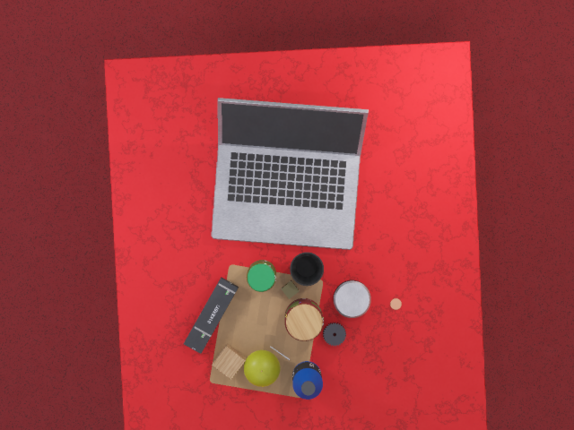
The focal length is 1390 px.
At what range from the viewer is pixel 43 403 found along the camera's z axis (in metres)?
3.880

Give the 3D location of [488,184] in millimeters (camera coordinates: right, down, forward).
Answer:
(559, -86, 3859)

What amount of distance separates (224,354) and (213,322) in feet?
0.249

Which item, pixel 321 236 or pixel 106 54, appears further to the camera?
pixel 106 54

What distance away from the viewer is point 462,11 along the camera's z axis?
3842 mm

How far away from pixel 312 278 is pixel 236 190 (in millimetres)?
265

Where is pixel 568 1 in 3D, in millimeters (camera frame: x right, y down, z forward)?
(777, -591, 3841)

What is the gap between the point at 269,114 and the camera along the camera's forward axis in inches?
118.86

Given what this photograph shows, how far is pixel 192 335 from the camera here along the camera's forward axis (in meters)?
3.154

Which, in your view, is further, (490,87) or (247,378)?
(490,87)

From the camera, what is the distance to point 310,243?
317.1 centimetres

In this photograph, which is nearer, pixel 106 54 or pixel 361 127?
pixel 361 127

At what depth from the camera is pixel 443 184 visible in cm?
317.8

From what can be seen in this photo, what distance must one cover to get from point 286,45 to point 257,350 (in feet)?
3.421

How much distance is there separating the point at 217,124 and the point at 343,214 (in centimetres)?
35.5

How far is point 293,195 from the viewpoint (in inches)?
124.68

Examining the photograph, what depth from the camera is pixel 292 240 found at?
10.402 feet
